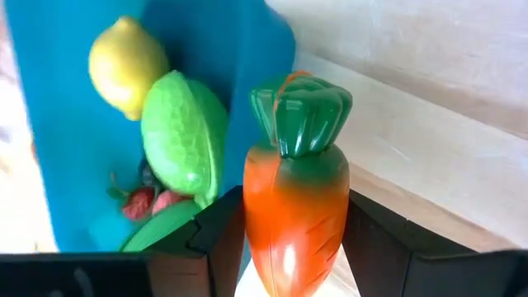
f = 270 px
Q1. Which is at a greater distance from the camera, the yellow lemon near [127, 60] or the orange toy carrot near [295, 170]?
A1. The yellow lemon, I'd say.

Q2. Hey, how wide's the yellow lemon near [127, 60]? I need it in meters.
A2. Just about 0.044 m.

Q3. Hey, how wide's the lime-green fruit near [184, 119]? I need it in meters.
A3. That'd be about 0.045 m.

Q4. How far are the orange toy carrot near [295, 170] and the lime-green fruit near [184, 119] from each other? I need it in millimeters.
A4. I get 78 mm.

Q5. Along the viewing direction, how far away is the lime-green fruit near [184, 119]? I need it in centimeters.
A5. Maybe 13.6 cm.

